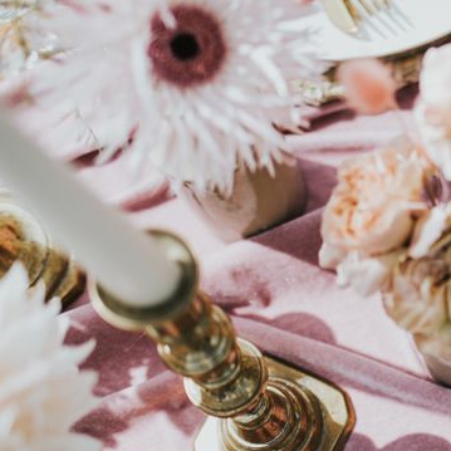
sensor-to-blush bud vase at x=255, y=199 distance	29 inches.
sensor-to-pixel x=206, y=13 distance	23 inches.
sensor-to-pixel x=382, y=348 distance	30 inches.
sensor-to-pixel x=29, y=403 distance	22 inches.
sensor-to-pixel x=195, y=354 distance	22 inches.
